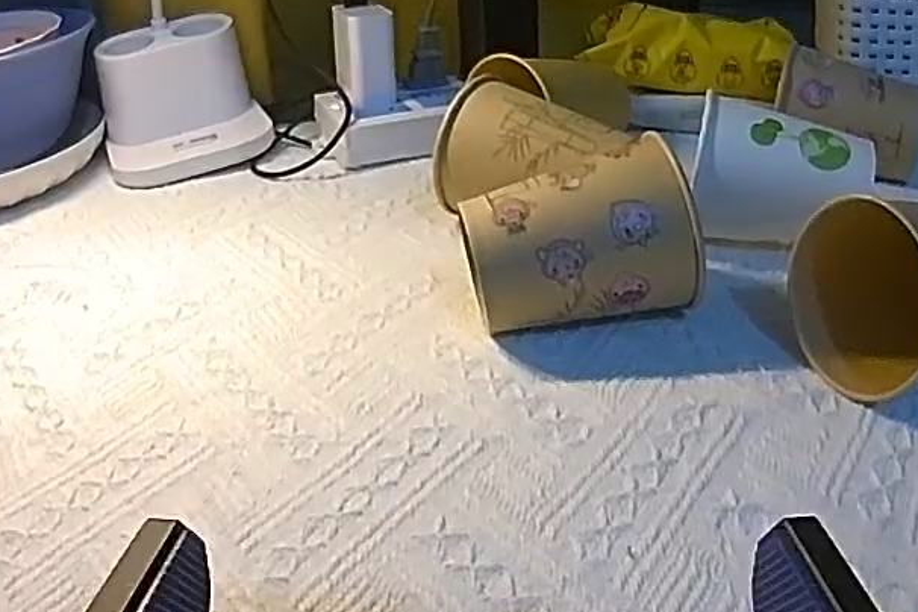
Prompt: What are the camera-frame x, y, z coordinates of the lamp, in cm? The axes are x right, y down, z forward.
Response: (-18.8, -12.2, 53.5)

Prompt: Relative to the camera, where is the brown paper cup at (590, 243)? Axes are x right, y down, z forward; units are cm.
Response: (3.9, -1.4, 33.7)

